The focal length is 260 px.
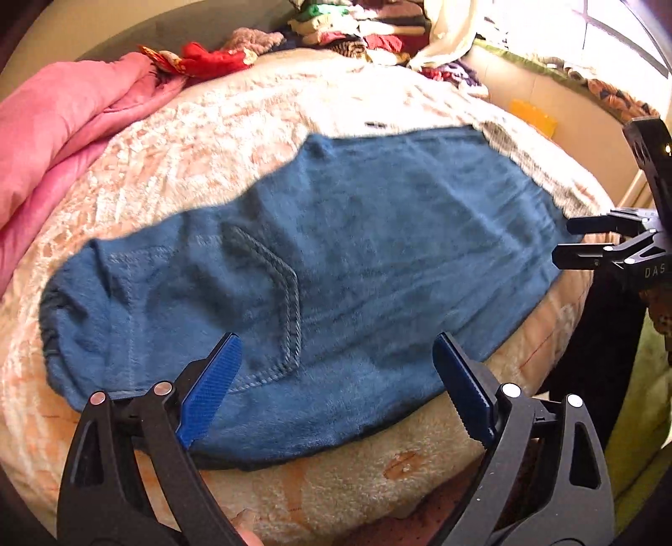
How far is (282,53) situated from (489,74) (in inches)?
52.54

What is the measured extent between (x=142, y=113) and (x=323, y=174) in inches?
26.88

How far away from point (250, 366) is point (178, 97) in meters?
0.910

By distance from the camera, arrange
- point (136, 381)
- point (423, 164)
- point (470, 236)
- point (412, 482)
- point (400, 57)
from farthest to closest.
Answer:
point (400, 57) > point (423, 164) > point (470, 236) > point (412, 482) > point (136, 381)

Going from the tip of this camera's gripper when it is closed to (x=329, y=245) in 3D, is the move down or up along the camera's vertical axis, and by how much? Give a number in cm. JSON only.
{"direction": "up", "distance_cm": 4.9}

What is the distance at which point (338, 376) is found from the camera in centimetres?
11.9

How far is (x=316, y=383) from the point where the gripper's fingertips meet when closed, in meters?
0.026

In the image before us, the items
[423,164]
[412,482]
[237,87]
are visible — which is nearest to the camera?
[412,482]

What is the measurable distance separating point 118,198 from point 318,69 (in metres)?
0.716

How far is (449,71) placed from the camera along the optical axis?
1106 mm

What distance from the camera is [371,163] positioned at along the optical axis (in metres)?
0.215

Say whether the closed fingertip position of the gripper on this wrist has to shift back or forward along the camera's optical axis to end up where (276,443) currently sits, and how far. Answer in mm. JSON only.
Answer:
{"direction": "back", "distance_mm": 37}

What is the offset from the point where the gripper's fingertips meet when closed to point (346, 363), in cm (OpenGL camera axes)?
(0.6, -1.3, 0.6)

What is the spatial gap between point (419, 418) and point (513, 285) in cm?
11.4

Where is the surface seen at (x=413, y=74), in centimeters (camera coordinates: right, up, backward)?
(23.3, 57.6, -58.4)

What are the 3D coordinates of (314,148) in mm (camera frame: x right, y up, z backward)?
(-19, 110, -218)

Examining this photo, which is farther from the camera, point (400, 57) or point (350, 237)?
point (400, 57)

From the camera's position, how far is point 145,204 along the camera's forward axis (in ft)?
0.691

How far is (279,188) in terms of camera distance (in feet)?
0.602

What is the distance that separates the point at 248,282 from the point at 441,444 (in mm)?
151

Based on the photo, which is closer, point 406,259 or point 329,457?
point 329,457

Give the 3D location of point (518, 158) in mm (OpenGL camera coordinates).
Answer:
(229, 139, -243)

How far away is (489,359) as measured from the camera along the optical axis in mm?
139

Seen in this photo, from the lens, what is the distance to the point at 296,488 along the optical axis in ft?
0.332

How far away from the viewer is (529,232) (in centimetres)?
18.4

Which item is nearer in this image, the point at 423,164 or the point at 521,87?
the point at 423,164

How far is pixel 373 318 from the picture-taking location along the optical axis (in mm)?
140
